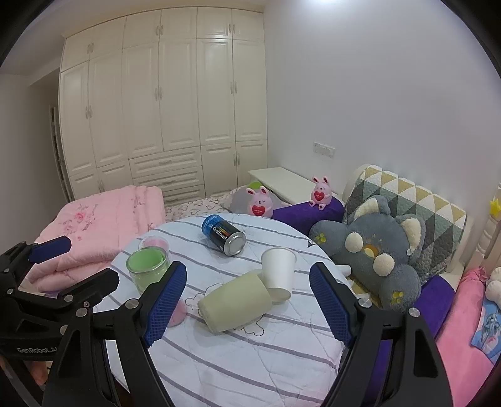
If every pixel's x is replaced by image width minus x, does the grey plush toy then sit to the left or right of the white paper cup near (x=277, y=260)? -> Left.
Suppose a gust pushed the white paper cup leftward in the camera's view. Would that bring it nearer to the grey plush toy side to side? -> No.
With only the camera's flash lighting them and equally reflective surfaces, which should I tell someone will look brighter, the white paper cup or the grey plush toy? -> The white paper cup.
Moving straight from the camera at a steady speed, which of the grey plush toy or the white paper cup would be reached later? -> The grey plush toy.
